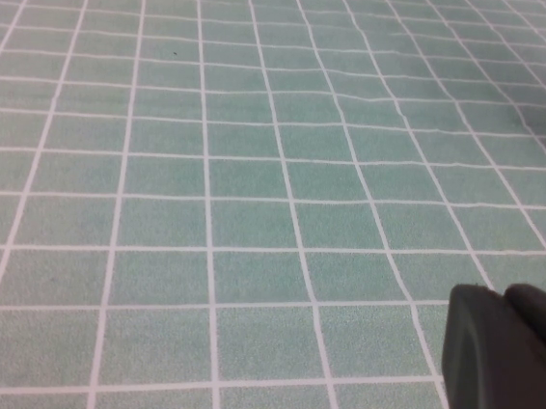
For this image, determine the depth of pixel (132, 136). 33.9cm
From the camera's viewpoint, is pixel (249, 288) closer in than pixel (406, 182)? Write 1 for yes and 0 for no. 1
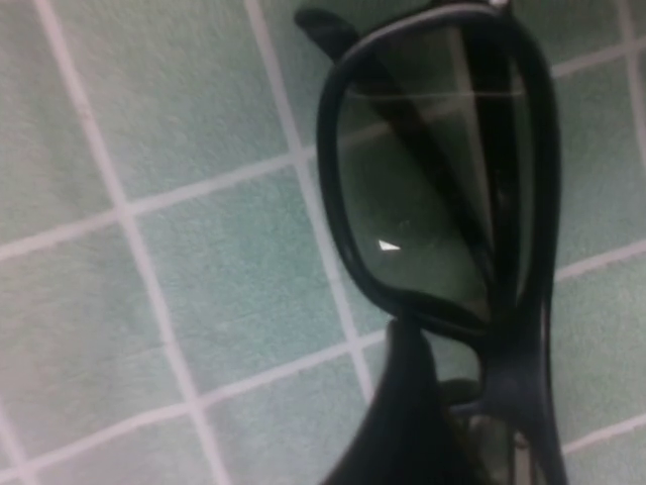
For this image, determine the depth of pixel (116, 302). 13.6cm
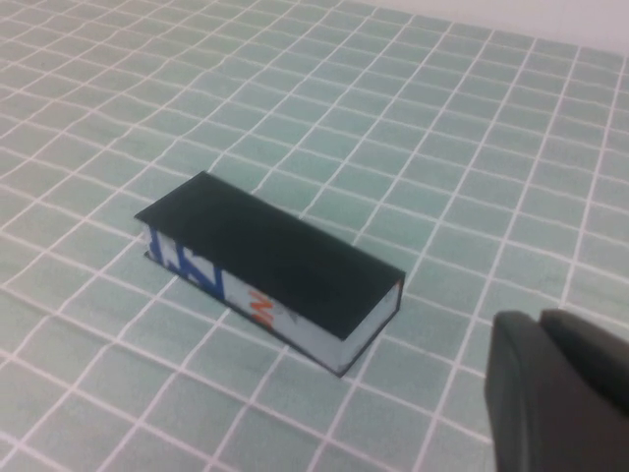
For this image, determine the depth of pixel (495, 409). 11.3cm
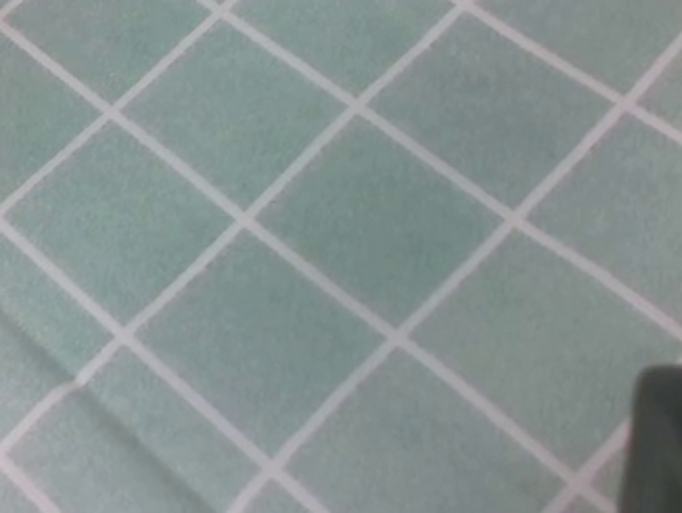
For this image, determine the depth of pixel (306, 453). 27.1cm
